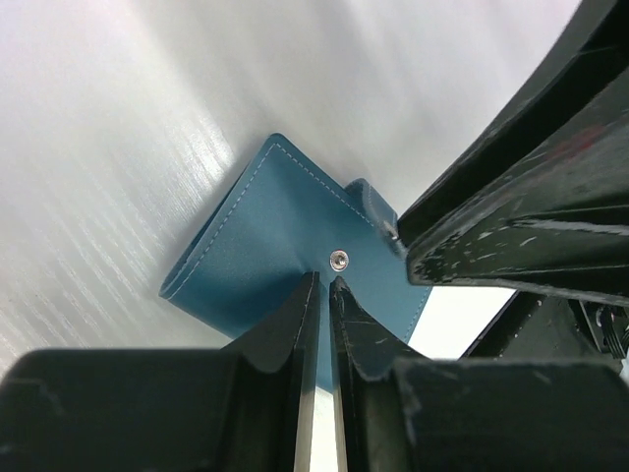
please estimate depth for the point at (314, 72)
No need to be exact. about 7 inches
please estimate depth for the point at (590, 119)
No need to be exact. about 4 inches
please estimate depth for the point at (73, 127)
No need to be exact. about 5 inches
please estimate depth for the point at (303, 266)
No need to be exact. about 6 inches
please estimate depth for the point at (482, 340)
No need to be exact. about 9 inches
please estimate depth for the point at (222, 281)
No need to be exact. about 5 inches
